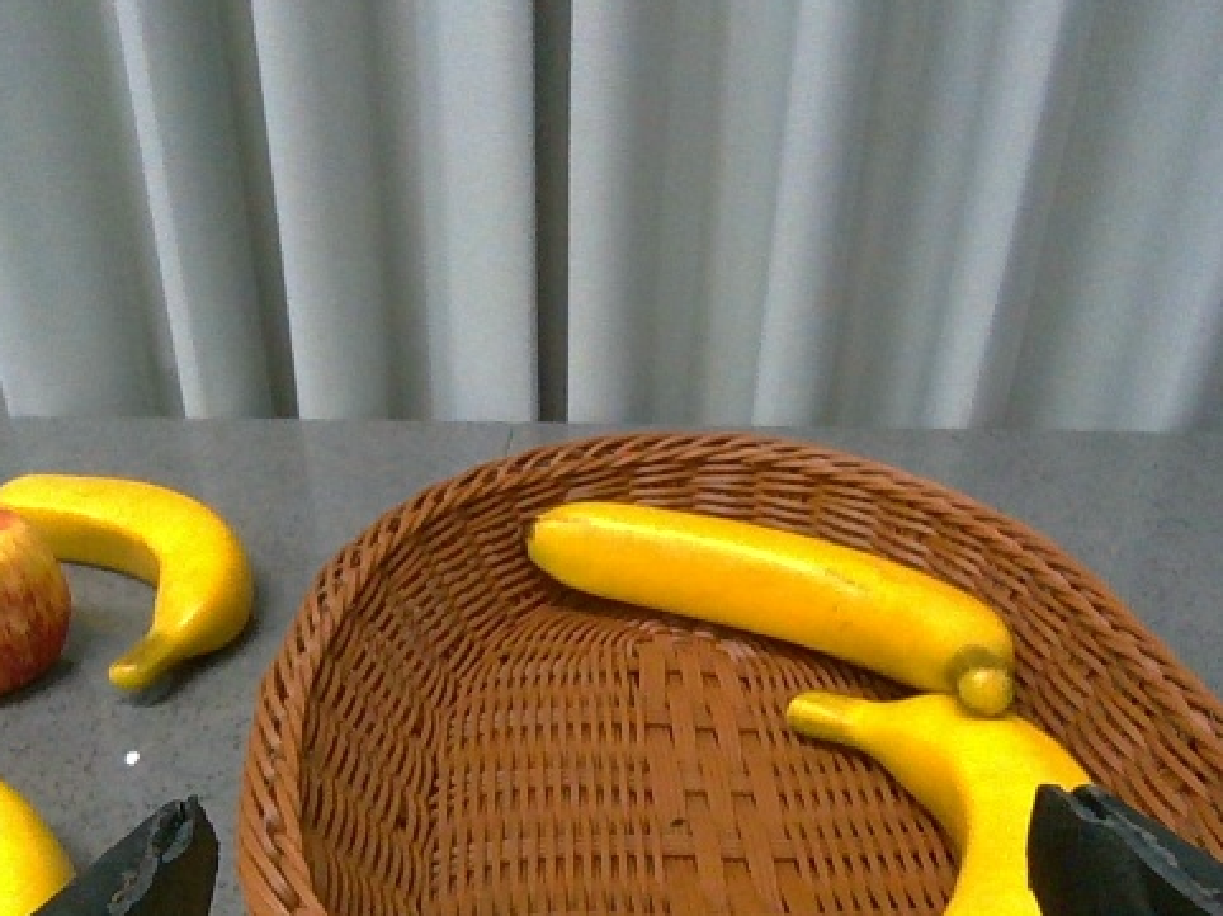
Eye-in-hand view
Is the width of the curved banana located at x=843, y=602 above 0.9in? yes
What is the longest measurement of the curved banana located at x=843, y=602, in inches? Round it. around 7in
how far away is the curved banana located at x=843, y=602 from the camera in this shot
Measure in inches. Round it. around 14in
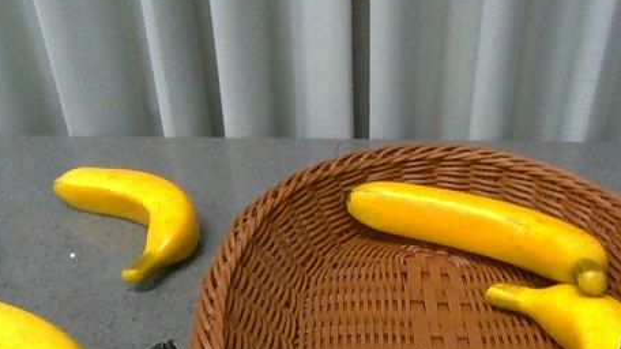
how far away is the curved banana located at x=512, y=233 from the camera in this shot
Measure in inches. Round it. around 14in
